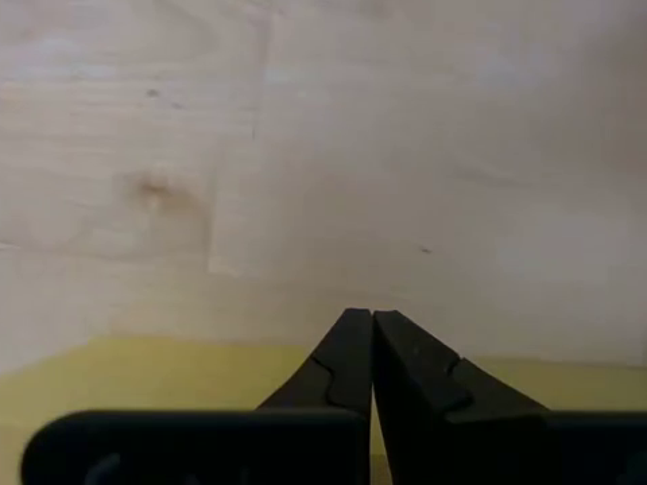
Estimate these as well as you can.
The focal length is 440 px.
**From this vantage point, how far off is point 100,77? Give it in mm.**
The depth is 139mm.

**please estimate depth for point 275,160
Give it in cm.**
Point 275,160 sits about 14.4cm away.

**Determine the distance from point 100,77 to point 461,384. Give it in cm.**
About 13.9cm, straight-line.

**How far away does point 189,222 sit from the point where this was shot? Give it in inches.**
It's roughly 5.8in from the lens.

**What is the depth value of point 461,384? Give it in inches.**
Its depth is about 2.5in.

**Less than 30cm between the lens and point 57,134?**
yes

